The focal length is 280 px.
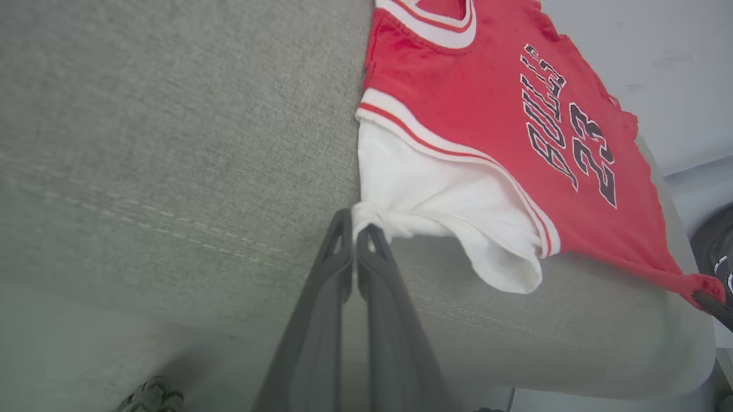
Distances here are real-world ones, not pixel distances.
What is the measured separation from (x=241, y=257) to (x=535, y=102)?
0.272 m

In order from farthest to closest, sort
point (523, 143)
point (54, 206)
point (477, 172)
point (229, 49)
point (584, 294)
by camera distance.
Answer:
point (584, 294)
point (523, 143)
point (477, 172)
point (229, 49)
point (54, 206)

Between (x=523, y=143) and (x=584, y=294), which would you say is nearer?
(x=523, y=143)

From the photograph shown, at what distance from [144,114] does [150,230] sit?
45mm

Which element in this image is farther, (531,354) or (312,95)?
(531,354)

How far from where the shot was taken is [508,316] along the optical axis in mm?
205

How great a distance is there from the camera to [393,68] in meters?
0.163

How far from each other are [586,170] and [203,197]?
32.4 cm

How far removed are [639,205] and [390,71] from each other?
14.38 inches

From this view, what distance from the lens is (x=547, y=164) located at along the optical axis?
231mm

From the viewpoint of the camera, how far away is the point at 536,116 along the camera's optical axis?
24.5 centimetres

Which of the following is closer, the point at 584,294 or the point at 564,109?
the point at 584,294

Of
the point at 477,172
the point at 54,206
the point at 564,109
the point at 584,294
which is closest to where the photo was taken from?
the point at 54,206

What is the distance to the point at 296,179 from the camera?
0.435 feet

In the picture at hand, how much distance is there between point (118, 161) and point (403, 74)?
5.66 inches

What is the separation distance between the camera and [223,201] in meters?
0.116

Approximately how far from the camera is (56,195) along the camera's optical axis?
9.0 centimetres

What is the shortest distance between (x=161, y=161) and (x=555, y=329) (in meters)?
0.298

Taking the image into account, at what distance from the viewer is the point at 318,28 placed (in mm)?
156

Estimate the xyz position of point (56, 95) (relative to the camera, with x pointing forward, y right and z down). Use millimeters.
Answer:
(89, -106, -35)

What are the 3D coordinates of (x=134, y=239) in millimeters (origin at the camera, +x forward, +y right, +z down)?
(98, -84, 15)

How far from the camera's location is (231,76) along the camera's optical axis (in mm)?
123

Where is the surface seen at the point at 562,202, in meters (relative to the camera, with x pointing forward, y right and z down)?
(0.226, 0.160, 0.004)
